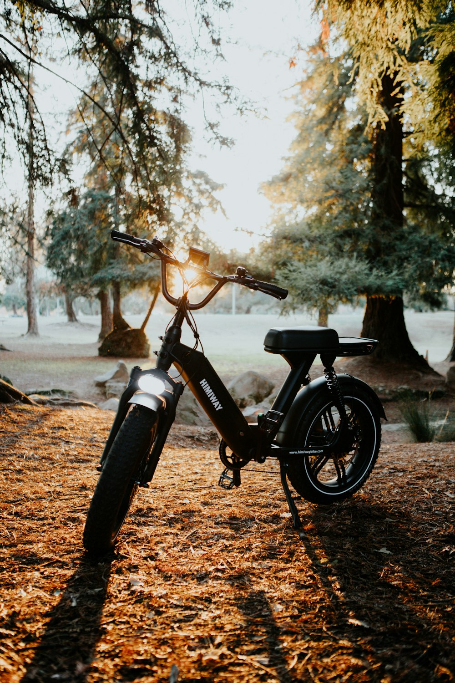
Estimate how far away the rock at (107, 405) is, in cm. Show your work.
Opposite edges: (99, 404), (118, 404)
Actual size ≈ 31.4 cm
Apparent size = 118 - 99 = 19 px
Focal length ≈ 490 px
Depth = focal length * actual size / apparent size = 490 * 31.4 / 19 = 809.8 cm
